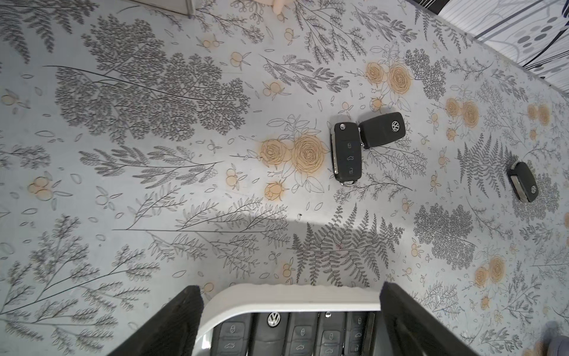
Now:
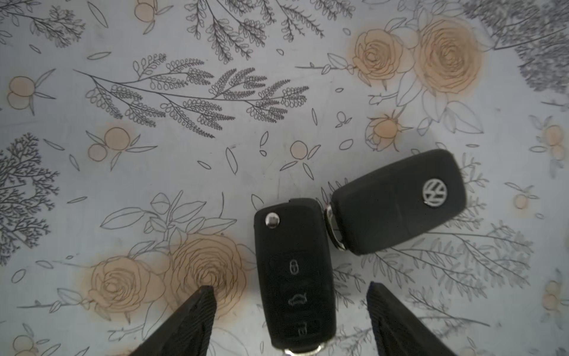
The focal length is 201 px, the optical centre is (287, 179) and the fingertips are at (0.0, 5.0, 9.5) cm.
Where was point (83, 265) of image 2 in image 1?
[258, 140]
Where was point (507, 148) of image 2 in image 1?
[418, 119]
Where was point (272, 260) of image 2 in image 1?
[341, 142]
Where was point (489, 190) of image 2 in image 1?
[412, 135]
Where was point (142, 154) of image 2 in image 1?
[285, 96]
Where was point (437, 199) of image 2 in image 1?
[396, 129]
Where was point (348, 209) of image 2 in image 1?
[366, 127]
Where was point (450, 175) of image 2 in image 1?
[400, 121]
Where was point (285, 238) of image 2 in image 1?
[346, 134]
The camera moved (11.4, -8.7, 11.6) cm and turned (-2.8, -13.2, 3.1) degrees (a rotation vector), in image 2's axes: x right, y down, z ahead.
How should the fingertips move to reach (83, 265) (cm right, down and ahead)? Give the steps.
Match in image 1: (258, 140)
Lens distortion: small
With the camera's turn undone = (258, 140) rotated by (2.8, 13.2, -3.1) degrees = (302, 130)
Parallax in x = 302 − 83 = 219 px
Pixels from centre = 302 − 287 = 15 px
Depth = (focal length × move right − pixels from centre × move ahead) / parallax = (201 × 11.4 − 15 × 11.6) / 219 = (2291.4 − 174) / 219 = 2117.4 / 219 = 9.7 cm
Right of the camera ≈ -9.9 cm
Down from the camera ≈ 3.9 cm
From the fingertips = (right, down, depth) − fingertips = (-9.9, 3.9, 9.7) − (0.0, 5.0, 9.5) = (-9.9, -1.1, 0.2) cm
Would the fingertips close on that exact spot? no
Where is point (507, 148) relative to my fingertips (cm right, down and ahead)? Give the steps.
Match in image 1: (418, 119)
Lens distortion: small, but non-square pixels can throw off triangulation
Depth by eye ≈ 11.3 cm
Right of the camera = (x − centre x) × depth / focal length = (507 − 287) × 11.3 / 201 = 12.4 cm
Down from the camera = (y − centre y) × depth / focal length = (148 − 179) × 11.3 / 201 = -1.7 cm
From the fingertips = (right, down, depth) − fingertips = (12.4, -1.7, 11.3) − (0.0, 5.0, 9.5) = (12.4, -6.7, 1.8) cm
Would the fingertips close on that exact spot? no
